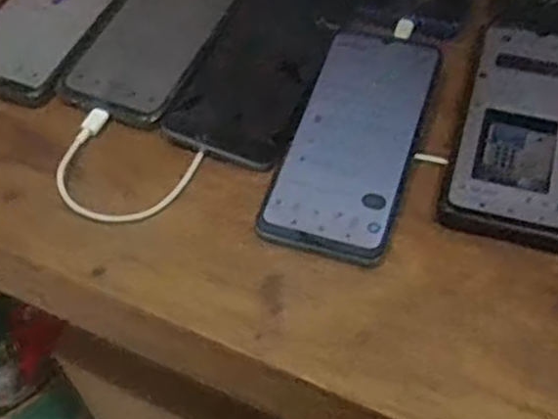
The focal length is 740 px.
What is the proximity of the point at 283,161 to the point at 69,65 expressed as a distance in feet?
0.56

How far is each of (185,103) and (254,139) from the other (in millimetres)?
55

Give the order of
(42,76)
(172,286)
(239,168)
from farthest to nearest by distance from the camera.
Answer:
(42,76) > (239,168) > (172,286)

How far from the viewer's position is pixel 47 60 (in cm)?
50.8

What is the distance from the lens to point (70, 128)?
47.3 cm

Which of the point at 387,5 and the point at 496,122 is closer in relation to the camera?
the point at 496,122

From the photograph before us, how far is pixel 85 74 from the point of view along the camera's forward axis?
49.8 centimetres

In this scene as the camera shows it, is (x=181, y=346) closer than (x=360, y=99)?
Yes

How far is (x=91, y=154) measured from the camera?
18.23 inches

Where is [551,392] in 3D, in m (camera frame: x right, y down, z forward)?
(0.135, 0.091, 0.363)

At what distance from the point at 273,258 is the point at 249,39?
177 mm

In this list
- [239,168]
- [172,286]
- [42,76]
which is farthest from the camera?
[42,76]

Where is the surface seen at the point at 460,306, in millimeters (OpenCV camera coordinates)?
(95, 52, 388)

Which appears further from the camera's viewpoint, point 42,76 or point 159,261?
point 42,76

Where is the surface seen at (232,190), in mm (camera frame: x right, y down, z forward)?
(-28, -11, 440)

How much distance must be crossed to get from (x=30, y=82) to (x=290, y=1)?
190 millimetres

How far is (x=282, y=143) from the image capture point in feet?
1.50

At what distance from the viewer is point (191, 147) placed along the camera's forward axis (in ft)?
1.53

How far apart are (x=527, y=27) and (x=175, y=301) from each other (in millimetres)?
303

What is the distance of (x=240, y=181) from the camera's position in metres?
0.44

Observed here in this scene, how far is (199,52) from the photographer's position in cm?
50.4

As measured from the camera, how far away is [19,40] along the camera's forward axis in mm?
518

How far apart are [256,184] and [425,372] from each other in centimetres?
14.9
